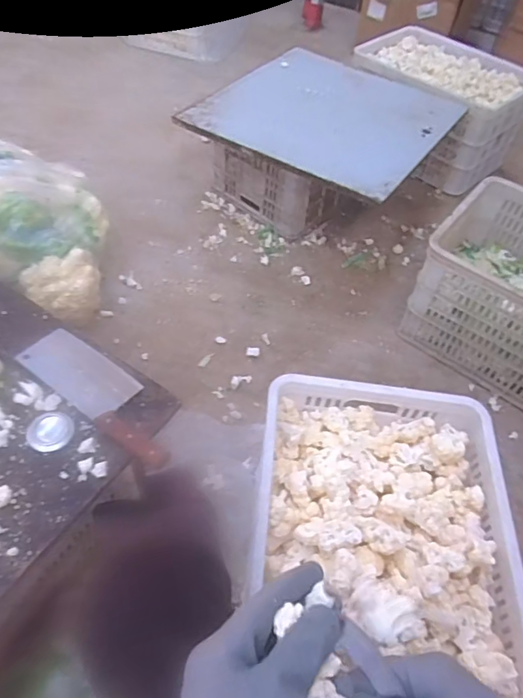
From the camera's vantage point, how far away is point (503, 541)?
692 mm

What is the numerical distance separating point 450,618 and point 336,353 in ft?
2.293

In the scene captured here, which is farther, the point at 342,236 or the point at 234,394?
the point at 342,236

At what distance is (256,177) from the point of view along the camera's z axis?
1.454 metres

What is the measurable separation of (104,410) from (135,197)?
101.2cm

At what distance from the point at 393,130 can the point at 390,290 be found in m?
0.466

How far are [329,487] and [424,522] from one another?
141 millimetres

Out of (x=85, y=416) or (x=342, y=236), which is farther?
(x=342, y=236)

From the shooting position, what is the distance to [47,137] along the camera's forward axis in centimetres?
194.6

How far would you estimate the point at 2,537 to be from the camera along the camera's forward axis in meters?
0.626

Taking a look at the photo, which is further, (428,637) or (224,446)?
(224,446)

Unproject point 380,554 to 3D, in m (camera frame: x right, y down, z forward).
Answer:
(0.160, 0.277, 0.676)

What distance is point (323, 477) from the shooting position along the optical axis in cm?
74.8

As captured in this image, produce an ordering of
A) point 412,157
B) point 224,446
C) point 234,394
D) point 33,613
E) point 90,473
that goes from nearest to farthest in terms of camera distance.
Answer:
1. point 90,473
2. point 33,613
3. point 224,446
4. point 234,394
5. point 412,157

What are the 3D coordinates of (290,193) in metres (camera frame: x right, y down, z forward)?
(0.083, -0.444, 1.432)

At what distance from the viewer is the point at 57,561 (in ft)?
2.569

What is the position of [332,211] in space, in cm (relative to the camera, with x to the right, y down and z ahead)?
(22.4, -43.0, 157.1)

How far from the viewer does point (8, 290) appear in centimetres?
88.1

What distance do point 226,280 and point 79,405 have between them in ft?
2.309

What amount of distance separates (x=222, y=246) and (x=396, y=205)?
0.622 meters

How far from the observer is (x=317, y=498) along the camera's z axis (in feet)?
2.405

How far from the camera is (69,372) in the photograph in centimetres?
78.1

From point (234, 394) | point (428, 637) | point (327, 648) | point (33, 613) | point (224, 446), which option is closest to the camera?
point (327, 648)
